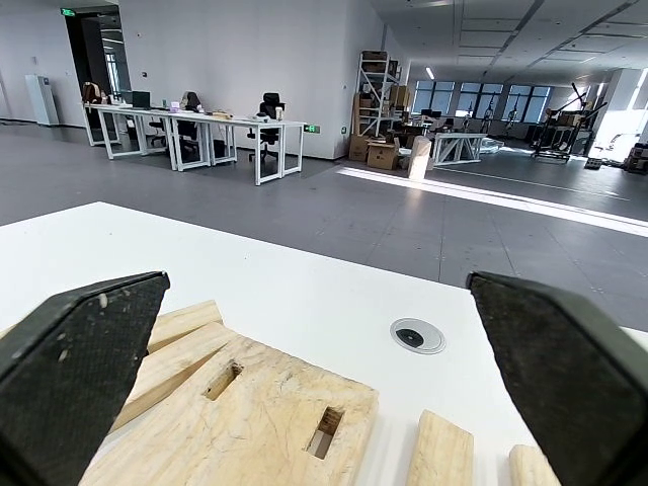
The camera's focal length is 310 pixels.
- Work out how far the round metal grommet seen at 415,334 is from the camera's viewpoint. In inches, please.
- 13.3 in
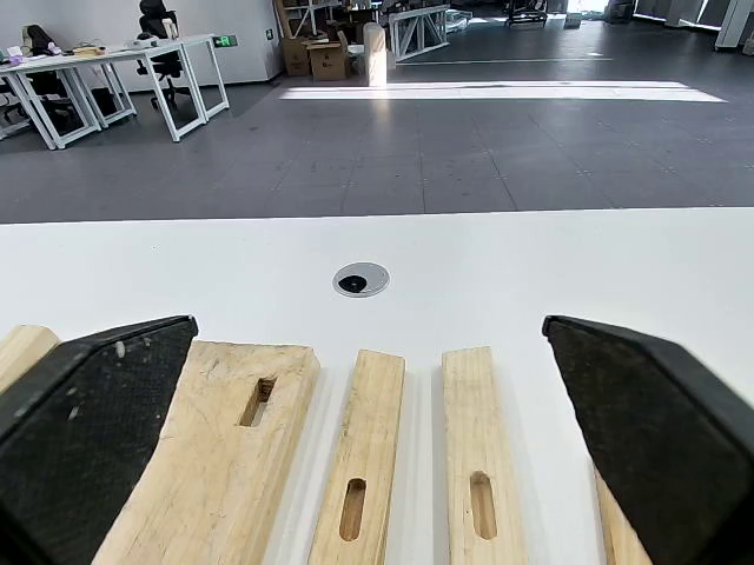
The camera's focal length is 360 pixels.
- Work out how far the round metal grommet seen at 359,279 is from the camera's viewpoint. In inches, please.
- 14.5 in
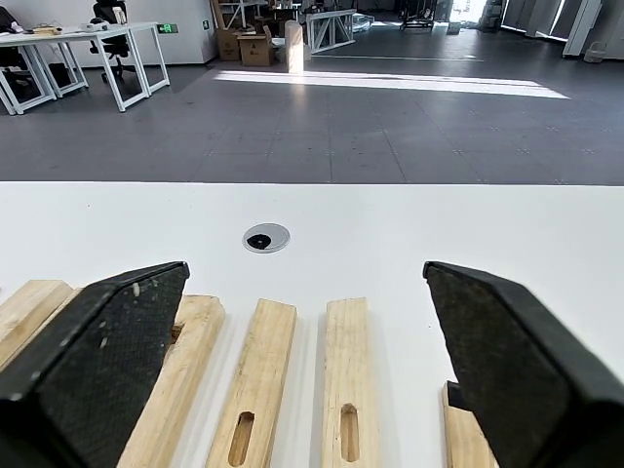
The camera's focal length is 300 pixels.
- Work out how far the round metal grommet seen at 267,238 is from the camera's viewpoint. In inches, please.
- 14.3 in
